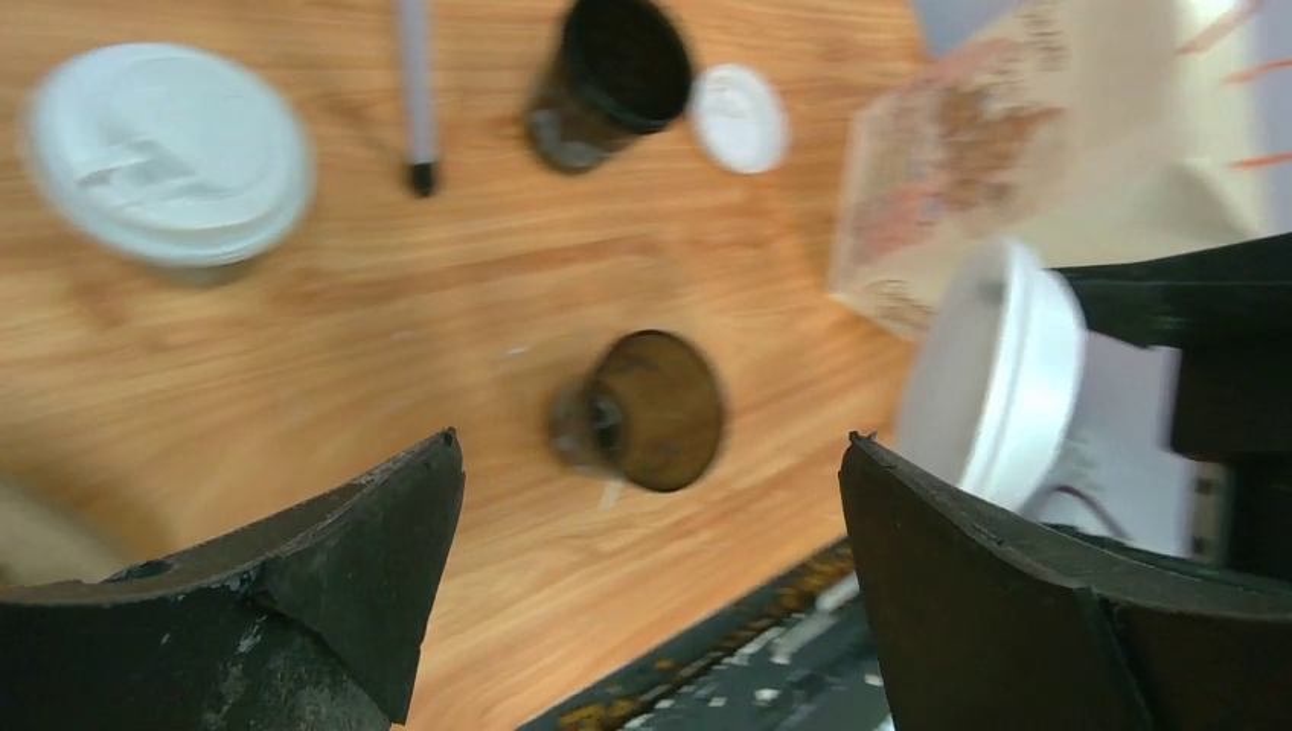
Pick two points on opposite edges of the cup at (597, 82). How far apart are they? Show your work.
Real span: about 8.1 cm
Edge pixels: (550, 62), (679, 117)
Apparent span = sqrt((679 - 550)^2 + (117 - 62)^2) = 140 px
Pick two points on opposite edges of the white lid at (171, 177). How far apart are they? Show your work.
Real span: about 8.7 cm
Edge pixels: (171, 44), (171, 265)
Apparent span = 265 - 44 = 221 px
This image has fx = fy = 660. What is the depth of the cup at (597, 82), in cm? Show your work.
Distance = focal length * real span / apparent span = 660 * 8.1 / 140 = 38.2 cm
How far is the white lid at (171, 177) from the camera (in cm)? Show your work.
Distance = focal length * real span / apparent span = 660 * 8.7 / 221 = 26.0 cm
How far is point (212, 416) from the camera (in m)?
0.33
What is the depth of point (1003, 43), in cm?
51.4
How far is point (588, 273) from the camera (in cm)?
45.7
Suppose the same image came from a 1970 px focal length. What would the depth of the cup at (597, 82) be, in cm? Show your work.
Distance = focal length * real span / apparent span = 1970 * 8.1 / 140 = 114.0 cm
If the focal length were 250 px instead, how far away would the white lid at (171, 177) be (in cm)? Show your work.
Distance = focal length * real span / apparent span = 250 * 8.7 / 221 = 9.8 cm
